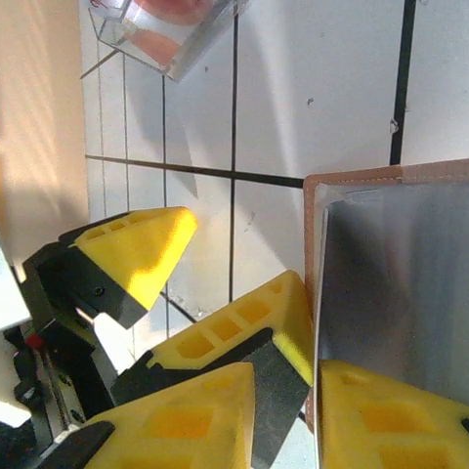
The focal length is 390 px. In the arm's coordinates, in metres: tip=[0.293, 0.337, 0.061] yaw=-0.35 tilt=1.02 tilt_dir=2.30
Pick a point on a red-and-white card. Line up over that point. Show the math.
Red-and-white card: pixel (173, 24)
Where the gripper would land: (383, 350)
Error right in the image ≈ -0.123 m
Error up in the image ≈ 0.141 m
Image right, in the arm's axes = (cos(yaw), sin(yaw)) = (cos(-0.35), sin(-0.35)) = (0.939, -0.343)
Image up, in the arm's axes = (-sin(yaw), cos(yaw)) = (0.343, 0.939)
Move = error right · image right + error up · image up = -0.123 · (0.939, -0.343) + 0.141 · (0.343, 0.939) = (-0.067, 0.175) m
Goal = tip + move = (0.293, 0.337) + (-0.067, 0.175) = (0.226, 0.512) m
Distance to move = √((-0.067)² + 0.175²) = 0.187 m
Lined up before moving (within 0.02 m)? 0.187 ≥ 0.02, so no
